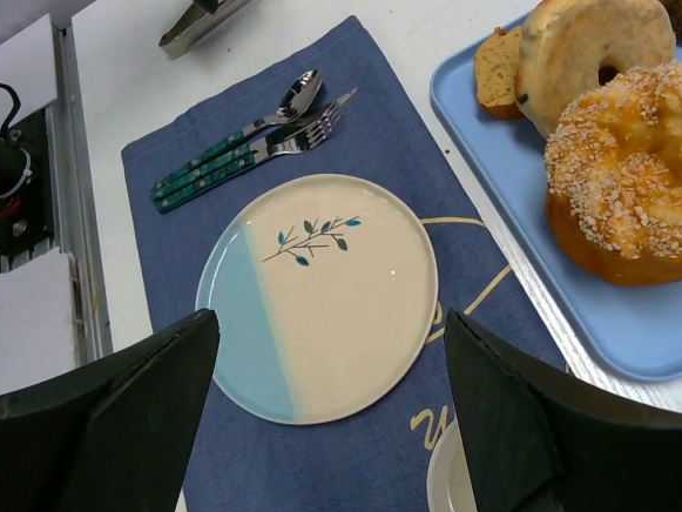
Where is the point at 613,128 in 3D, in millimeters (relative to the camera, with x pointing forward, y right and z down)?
(271, 162, -76)

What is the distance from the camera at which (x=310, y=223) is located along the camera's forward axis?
1.309 feet

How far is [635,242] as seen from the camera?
0.248 meters

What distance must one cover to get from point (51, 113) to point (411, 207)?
509 millimetres

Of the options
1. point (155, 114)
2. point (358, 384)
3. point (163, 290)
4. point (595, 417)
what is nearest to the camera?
point (595, 417)

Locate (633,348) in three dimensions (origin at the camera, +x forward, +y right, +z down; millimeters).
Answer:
(286, 187, 59)

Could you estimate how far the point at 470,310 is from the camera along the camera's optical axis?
330 mm

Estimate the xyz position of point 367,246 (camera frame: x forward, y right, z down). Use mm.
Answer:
(372, 22, -8)

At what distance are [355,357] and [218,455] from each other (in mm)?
133

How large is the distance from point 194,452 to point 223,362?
0.074 metres

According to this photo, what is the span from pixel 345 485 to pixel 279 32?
46.0cm

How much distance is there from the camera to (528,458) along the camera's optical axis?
8.6cm

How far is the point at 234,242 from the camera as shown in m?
0.418

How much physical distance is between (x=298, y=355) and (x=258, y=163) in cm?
19.5

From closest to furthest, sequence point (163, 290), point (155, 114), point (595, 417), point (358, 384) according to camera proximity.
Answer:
point (595, 417) → point (358, 384) → point (163, 290) → point (155, 114)

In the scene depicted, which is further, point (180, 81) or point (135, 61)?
point (135, 61)

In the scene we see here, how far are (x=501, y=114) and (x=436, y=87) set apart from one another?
0.070 metres

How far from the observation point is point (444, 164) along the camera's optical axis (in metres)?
0.377

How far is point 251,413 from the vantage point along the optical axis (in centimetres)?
35.6

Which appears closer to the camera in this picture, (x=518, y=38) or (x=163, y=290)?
(x=518, y=38)

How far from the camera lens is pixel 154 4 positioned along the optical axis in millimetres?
623

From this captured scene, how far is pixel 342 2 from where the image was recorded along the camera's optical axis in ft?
1.637
